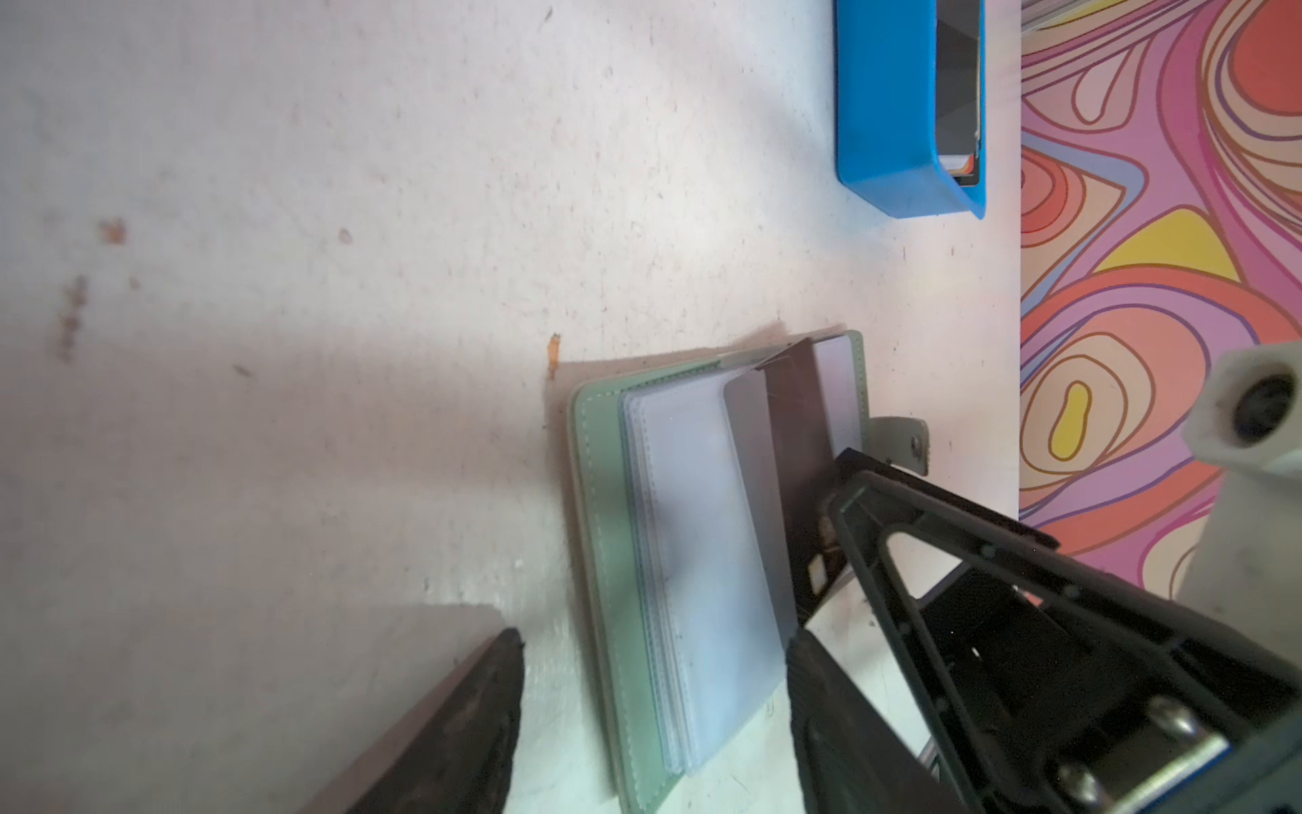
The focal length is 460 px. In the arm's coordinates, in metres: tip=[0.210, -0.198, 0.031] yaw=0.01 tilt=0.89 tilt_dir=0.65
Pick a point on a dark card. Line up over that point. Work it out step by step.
Dark card: at (792, 436)
Spot straight below the gripper: (613, 643)
Error right in the image ≈ 0.074 m
Error up in the image ≈ 0.040 m
Image right, in the arm's axes = (cos(yaw), sin(yaw)) = (cos(0.01), sin(0.01)) = (1.000, 0.010)
Image up, in the arm's axes = (-sin(yaw), cos(yaw)) = (-0.010, 1.000)
Move = error right × image right + error up × image up = 0.074 × (1.000, 0.010) + 0.040 × (-0.010, 1.000) = (0.074, 0.041) m
New position = tip + move = (0.210, -0.198) + (0.074, 0.041) = (0.284, -0.157) m
Distance to move = √(0.074² + 0.041²) = 0.085 m
Already lined up (within 0.02 m)? 0.085 ≥ 0.02, so no
